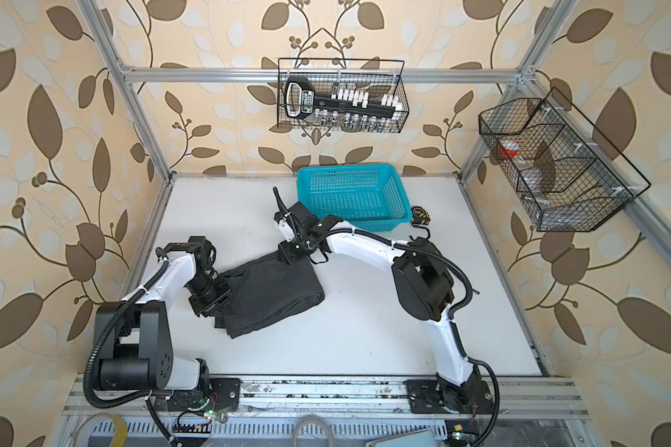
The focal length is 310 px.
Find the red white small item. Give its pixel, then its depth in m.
(507, 145), 0.892 m
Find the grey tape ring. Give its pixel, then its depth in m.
(310, 417), 0.735 m
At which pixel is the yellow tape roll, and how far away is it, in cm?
(82, 437), 67.6 cm
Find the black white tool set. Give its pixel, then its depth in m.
(301, 101), 0.866 m
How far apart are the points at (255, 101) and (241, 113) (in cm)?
6.4
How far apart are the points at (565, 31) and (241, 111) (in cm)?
91.8
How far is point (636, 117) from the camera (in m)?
0.636
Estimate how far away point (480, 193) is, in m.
1.193
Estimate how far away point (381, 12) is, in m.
0.820
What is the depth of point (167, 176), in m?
1.249
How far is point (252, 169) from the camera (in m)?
1.241
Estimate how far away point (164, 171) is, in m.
1.234
